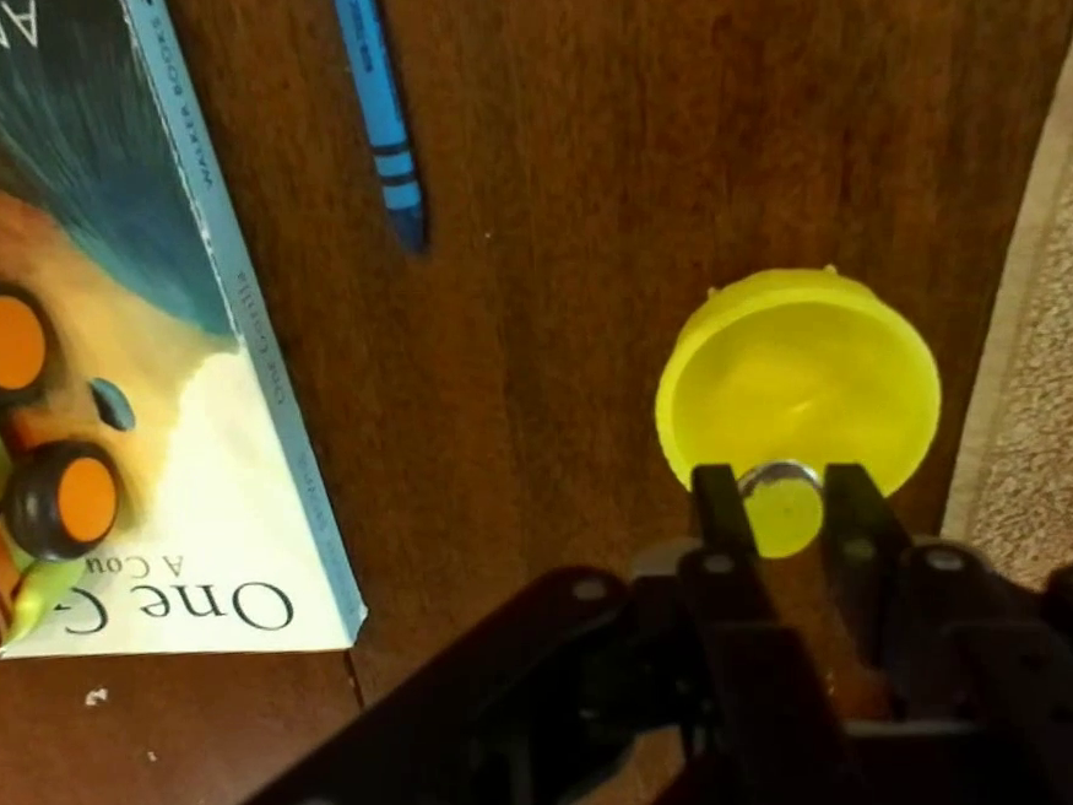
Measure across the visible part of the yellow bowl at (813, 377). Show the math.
Actual size ≈ 5.6 cm
Opposite edges: (661, 375), (940, 383)
Size in pixels = √((940 - 661)² + (383 - 375)²) = 279 px
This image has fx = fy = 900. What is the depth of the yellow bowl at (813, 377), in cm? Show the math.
Depth = focal length · actual size / size in pixels = 900 · 5.6 / 279 = 18.1 cm
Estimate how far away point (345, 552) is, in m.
0.26
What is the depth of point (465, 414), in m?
0.23
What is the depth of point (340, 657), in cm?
28.4
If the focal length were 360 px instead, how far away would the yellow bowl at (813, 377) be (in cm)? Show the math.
Depth = focal length · actual size / size in pixels = 360 · 5.6 / 279 = 7.2 cm
